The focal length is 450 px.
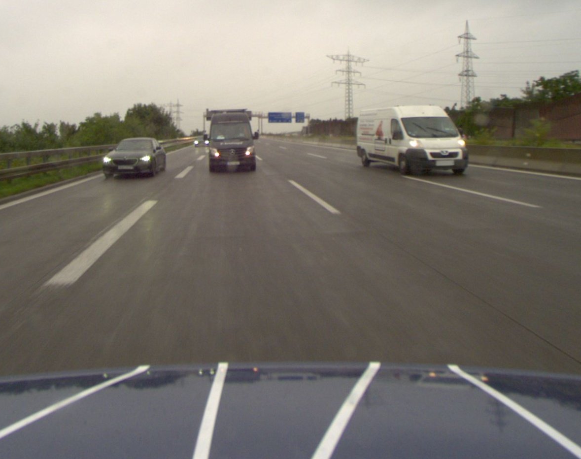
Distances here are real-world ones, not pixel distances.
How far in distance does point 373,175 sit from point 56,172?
11.3 meters

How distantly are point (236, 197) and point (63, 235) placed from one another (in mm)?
4995

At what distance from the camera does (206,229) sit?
7934 mm

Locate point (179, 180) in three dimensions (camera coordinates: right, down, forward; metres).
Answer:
(-4.04, -1.69, 15.64)

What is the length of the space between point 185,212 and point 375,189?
18.8 feet

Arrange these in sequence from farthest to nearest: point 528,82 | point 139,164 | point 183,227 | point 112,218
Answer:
point 528,82 > point 139,164 > point 112,218 > point 183,227

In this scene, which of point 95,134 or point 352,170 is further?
point 95,134

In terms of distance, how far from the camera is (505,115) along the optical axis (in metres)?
54.3

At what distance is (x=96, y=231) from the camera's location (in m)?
7.71

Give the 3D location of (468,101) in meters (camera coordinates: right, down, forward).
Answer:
(30.80, -22.79, 81.83)

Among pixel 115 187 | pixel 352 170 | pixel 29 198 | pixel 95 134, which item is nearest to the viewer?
pixel 29 198

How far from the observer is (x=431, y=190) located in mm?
12433

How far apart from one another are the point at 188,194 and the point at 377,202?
5.15 meters

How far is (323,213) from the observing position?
9.46 meters

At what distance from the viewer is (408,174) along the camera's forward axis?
16.9 metres

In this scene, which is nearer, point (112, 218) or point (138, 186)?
point (112, 218)

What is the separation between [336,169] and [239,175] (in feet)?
14.6

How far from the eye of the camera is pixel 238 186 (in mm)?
13928

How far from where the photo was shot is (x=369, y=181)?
14828 mm

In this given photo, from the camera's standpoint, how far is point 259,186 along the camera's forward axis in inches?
546

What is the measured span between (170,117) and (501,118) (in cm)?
5014

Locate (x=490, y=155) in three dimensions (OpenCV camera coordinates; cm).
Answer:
(789, -311, 1938)

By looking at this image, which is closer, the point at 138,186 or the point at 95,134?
the point at 138,186
